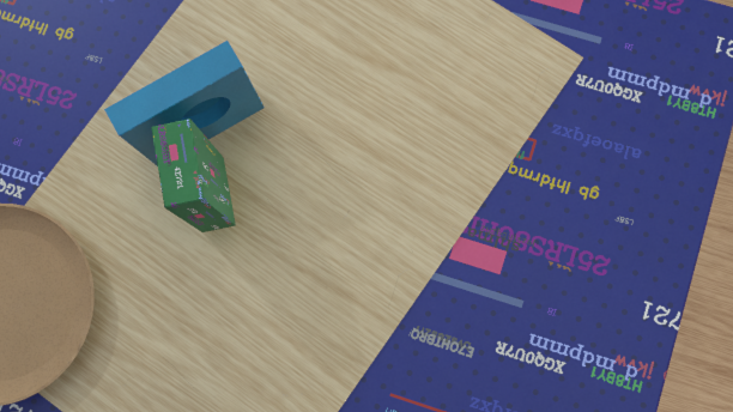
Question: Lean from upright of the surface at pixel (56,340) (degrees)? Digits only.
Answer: 89

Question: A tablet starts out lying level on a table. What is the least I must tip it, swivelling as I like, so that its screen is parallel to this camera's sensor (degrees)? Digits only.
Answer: 13

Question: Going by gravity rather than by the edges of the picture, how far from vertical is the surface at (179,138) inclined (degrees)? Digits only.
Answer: 90

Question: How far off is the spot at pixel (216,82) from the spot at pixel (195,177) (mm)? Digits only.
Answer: 66

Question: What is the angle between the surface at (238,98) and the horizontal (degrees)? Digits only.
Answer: 90

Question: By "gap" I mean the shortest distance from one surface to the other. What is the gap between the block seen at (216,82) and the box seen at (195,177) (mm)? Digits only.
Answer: 10

